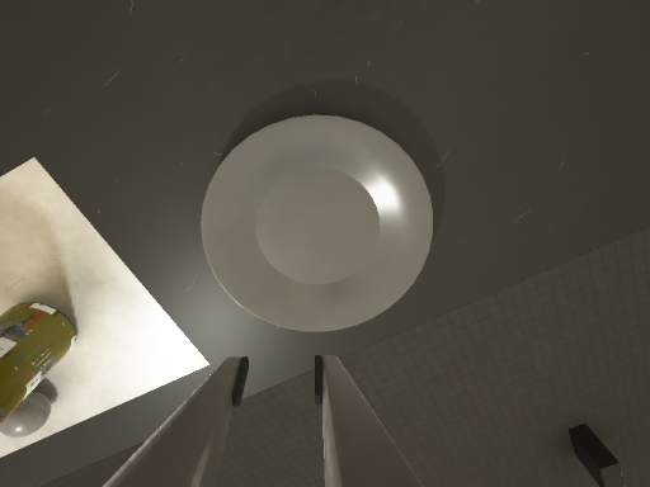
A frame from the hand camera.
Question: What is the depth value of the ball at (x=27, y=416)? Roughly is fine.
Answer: 34 cm.

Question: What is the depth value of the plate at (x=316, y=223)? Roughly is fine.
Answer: 30 cm.

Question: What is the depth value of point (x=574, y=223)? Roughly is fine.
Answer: 32 cm.

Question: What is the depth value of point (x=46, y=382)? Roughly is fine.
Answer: 36 cm.

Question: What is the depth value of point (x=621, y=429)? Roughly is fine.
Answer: 174 cm.

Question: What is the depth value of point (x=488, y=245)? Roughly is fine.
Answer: 33 cm.

